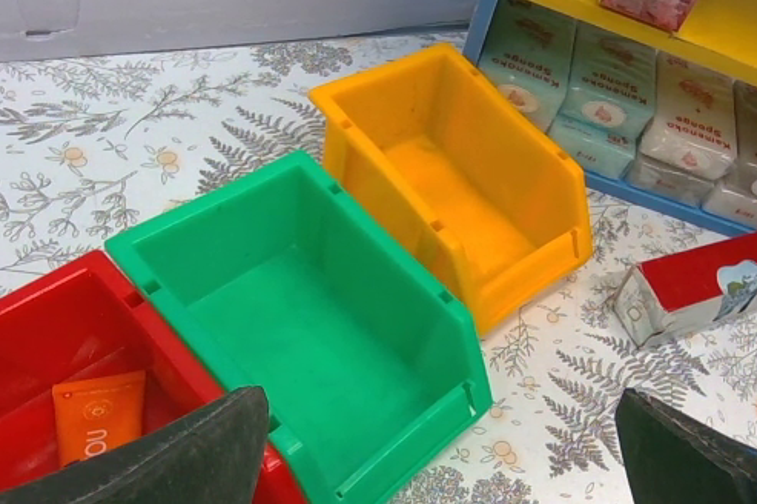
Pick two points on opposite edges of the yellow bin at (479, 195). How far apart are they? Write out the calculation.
True size ≈ 18.4 cm
Opposite edges: (363, 72), (556, 279)
Apparent size = √((556 - 363)² + (279 - 72)²) = 283 px
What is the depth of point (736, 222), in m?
0.505
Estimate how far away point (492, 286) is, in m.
0.375
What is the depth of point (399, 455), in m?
0.312
